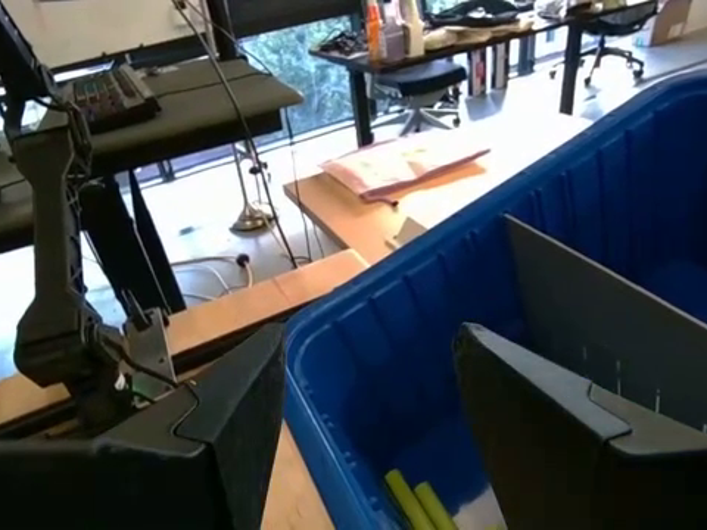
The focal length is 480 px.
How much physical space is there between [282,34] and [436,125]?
46.50 inches

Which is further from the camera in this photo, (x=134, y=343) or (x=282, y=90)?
(x=282, y=90)

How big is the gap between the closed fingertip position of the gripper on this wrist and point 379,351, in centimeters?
27.9

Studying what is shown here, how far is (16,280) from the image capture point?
2397 millimetres

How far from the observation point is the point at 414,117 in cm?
323.8

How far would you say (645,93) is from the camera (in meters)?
0.41

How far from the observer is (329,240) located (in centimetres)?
91.1

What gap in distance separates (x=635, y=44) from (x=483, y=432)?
5.54 m

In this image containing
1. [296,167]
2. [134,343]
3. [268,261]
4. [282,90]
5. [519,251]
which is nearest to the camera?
[519,251]

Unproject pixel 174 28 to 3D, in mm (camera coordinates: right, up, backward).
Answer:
(-949, 1251, -2466)

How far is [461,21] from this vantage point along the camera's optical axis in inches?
81.87

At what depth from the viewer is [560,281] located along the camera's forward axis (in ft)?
1.17

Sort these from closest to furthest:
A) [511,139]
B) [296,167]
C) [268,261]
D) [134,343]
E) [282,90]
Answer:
[134,343]
[282,90]
[511,139]
[268,261]
[296,167]

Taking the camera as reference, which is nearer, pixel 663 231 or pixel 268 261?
pixel 663 231

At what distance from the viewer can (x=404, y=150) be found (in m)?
1.13

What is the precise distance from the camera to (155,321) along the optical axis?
0.67m

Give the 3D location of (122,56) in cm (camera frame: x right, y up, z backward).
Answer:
(-120.7, 109.0, -242.4)

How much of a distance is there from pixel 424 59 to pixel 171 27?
4.595 ft

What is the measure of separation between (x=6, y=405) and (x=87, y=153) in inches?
13.40

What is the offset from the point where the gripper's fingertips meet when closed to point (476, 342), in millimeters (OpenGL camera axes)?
(19, 3, 14)

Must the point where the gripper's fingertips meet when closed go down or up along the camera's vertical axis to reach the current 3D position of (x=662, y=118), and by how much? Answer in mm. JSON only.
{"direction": "up", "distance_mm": 140}

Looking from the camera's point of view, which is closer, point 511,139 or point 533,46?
point 511,139

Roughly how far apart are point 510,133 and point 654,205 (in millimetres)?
777

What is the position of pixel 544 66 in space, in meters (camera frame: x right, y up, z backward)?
(1.547, 1.612, -3.933)

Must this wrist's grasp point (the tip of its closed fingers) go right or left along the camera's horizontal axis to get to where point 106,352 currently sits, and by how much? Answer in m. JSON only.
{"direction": "left", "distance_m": 0.270}

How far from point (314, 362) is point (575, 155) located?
0.875 ft

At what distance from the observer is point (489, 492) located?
411 millimetres
